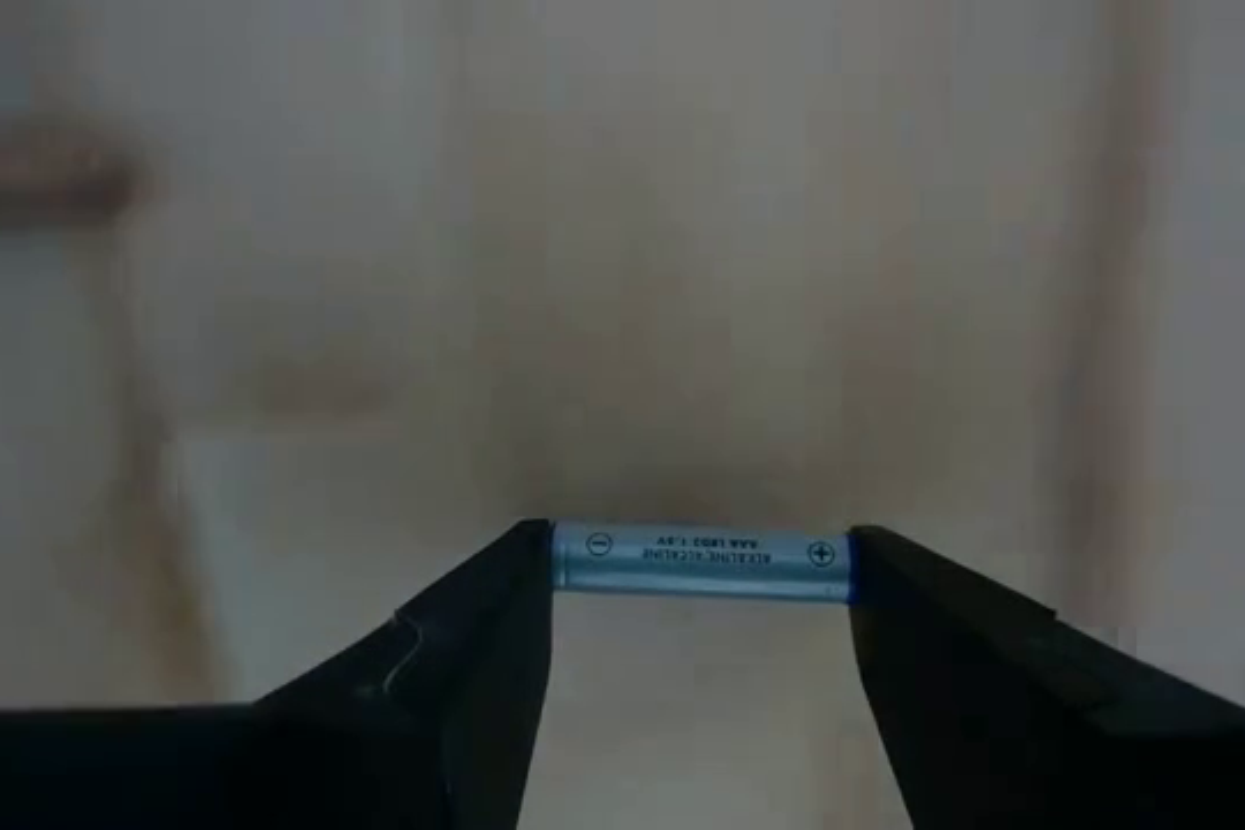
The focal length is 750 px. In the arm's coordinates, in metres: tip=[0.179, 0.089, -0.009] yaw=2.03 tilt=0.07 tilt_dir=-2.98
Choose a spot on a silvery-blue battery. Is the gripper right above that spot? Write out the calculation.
Silvery-blue battery: at (612, 556)
Where the gripper would land: (699, 548)
Gap right in the picture ≈ -0.012 m
Gap up in the picture ≈ 0.003 m
Picture right, in the arm's axes = (cos(yaw), sin(yaw)) = (cos(2.03), sin(2.03)) = (-0.443, 0.896)
Picture up, in the arm's axes = (-sin(yaw), cos(yaw)) = (-0.896, -0.443)
Move = gap right × picture right + gap up × picture up = -0.012 × (-0.443, 0.896) + 0.003 × (-0.896, -0.443) = (0.003, -0.012) m
New position = tip + move = (0.179, 0.089) + (0.003, -0.012) = (0.182, 0.077) m
Length of the move = √(0.003² + (-0.012)²) = 0.012 m
Lined up (within 0.02 m)? 0.012 < 0.02, so yes
